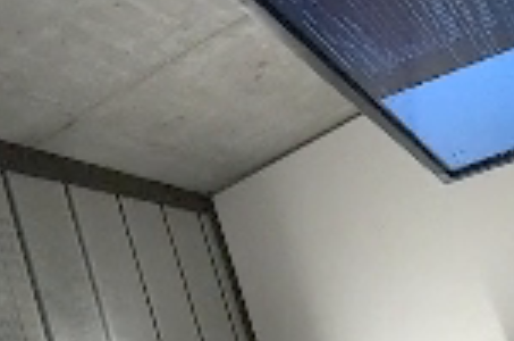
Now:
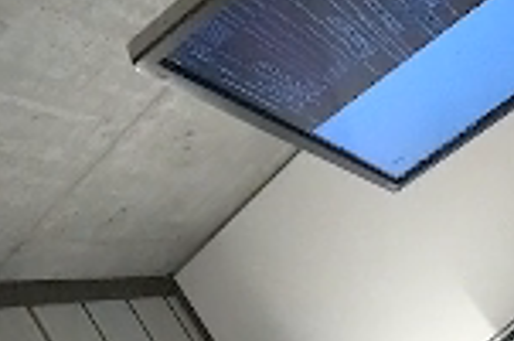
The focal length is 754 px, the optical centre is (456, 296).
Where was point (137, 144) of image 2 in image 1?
[209, 60]
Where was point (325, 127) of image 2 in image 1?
[393, 100]
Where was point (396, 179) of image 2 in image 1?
[450, 171]
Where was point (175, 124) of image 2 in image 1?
[250, 50]
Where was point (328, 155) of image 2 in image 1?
[389, 127]
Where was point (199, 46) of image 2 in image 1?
out of view
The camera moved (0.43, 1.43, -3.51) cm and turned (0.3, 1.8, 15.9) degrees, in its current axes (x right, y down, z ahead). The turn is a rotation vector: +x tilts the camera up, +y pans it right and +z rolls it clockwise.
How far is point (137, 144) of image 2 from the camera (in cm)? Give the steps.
Match in image 1: (209, 60)
Lens distortion: small, but non-square pixels can throw off triangulation
Depth by eye ≈ 196.6 cm
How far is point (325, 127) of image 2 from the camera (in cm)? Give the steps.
Match in image 1: (393, 100)
Lens distortion: small, but non-square pixels can throw off triangulation
Depth by eye ≈ 99.7 cm
